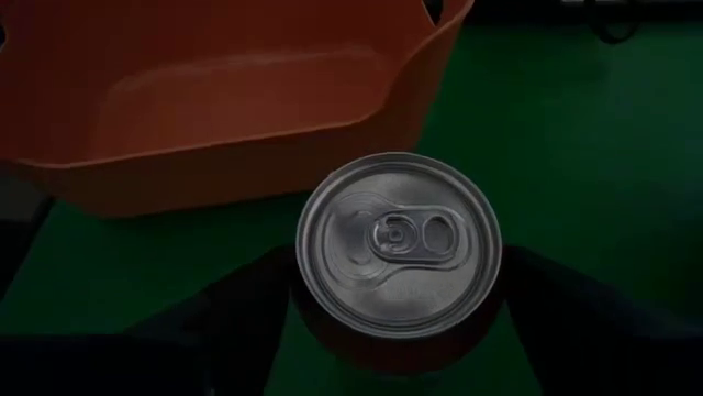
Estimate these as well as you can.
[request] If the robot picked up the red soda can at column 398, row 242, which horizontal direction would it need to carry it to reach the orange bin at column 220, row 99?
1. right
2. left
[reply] 2. left
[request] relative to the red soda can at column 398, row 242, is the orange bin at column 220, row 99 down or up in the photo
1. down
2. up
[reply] 2. up
